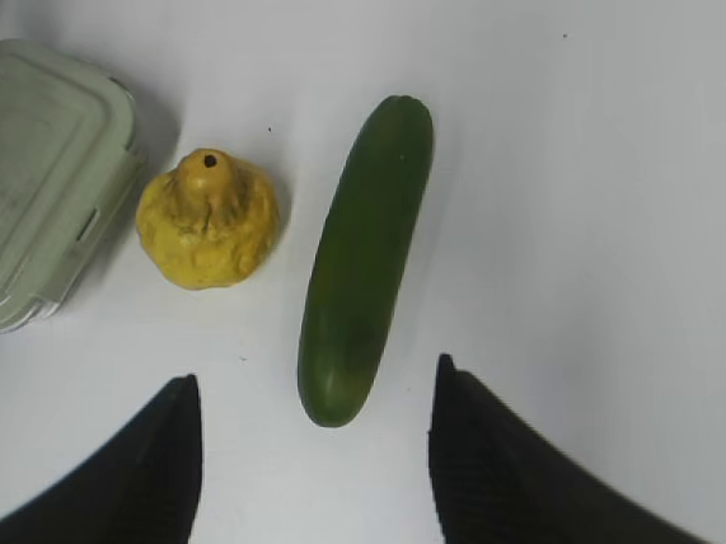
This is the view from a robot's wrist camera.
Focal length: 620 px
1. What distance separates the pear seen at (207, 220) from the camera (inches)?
11.4 inches
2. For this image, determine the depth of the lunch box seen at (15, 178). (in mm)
307 millimetres
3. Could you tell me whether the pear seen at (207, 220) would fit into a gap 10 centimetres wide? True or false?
true
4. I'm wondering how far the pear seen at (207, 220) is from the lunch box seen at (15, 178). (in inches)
3.9 inches
